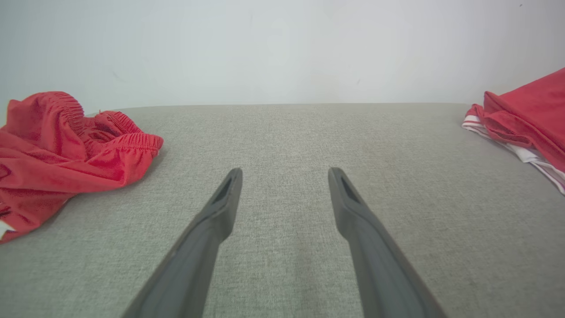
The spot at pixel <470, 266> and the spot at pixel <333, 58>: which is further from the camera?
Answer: the spot at pixel <333, 58>
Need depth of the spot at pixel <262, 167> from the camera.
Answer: approx. 22.9 centimeters
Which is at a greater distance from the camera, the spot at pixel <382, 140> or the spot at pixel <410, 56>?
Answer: the spot at pixel <410, 56>
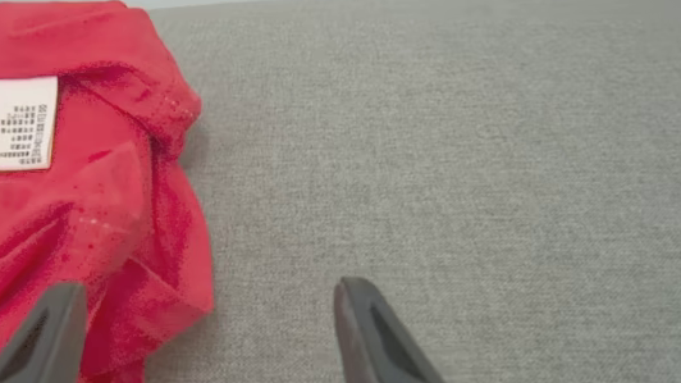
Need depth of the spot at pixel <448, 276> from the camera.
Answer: approx. 18.9 centimeters
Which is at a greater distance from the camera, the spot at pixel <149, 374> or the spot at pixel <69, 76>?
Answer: the spot at pixel <69, 76>
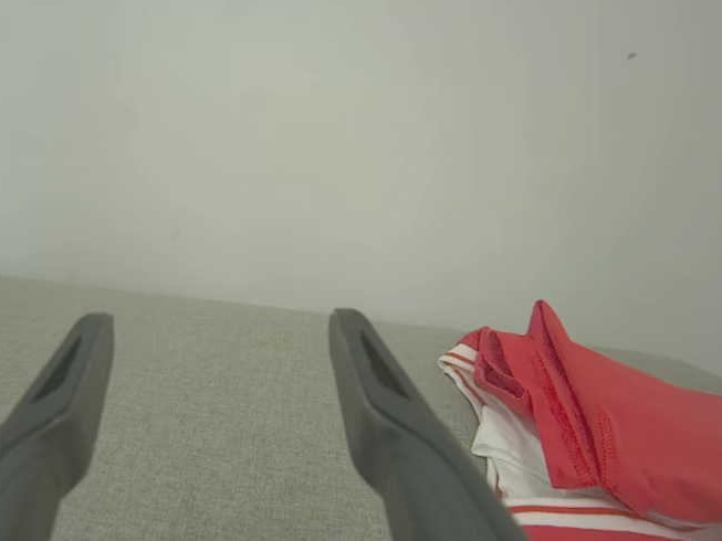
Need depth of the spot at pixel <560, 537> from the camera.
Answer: approx. 22.9 centimeters
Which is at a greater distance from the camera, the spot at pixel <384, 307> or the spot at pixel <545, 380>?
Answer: the spot at pixel <384, 307>
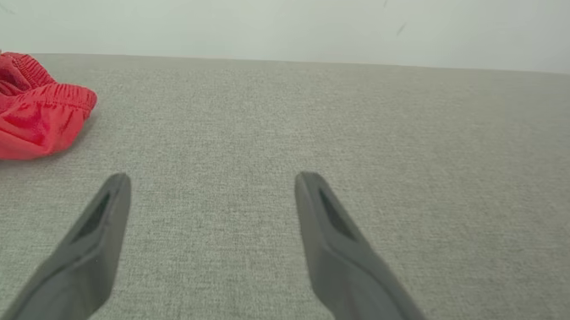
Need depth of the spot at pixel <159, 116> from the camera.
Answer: approx. 31.2 centimeters
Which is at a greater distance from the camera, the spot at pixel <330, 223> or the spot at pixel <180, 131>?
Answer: the spot at pixel <180, 131>
